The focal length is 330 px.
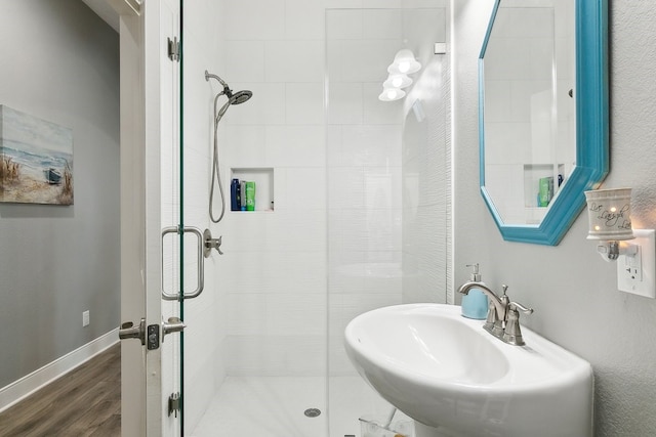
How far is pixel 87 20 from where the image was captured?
2572mm

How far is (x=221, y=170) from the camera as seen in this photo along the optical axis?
230cm

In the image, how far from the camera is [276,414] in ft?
6.30

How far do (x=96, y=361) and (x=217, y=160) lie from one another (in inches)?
73.6

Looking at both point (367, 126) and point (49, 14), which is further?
point (49, 14)

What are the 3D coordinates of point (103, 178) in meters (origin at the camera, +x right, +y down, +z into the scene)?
(-1.85, -0.33, 2.75)

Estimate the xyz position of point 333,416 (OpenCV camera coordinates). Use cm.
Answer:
(3, 99, 168)

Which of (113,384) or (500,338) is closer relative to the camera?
(500,338)

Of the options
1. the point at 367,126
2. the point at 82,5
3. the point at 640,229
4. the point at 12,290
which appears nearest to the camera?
the point at 640,229

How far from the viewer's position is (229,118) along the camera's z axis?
235 centimetres

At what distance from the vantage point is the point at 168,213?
137 cm

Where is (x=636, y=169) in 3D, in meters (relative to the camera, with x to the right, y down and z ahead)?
(0.59, -0.09, 0.64)

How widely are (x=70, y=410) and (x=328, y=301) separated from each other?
164 centimetres

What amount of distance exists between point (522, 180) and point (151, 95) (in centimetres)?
108

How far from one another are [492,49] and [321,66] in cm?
139

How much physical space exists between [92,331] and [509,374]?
118 inches

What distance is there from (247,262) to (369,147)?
4.10 feet

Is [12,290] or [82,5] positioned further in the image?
[82,5]

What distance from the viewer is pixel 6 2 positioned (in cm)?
191

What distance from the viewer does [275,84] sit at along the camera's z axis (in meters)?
2.34

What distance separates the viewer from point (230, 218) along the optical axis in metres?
2.36

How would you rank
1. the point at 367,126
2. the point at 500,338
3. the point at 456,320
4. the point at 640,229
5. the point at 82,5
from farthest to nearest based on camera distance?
the point at 82,5 → the point at 367,126 → the point at 456,320 → the point at 500,338 → the point at 640,229

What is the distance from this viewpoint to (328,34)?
5.53 ft
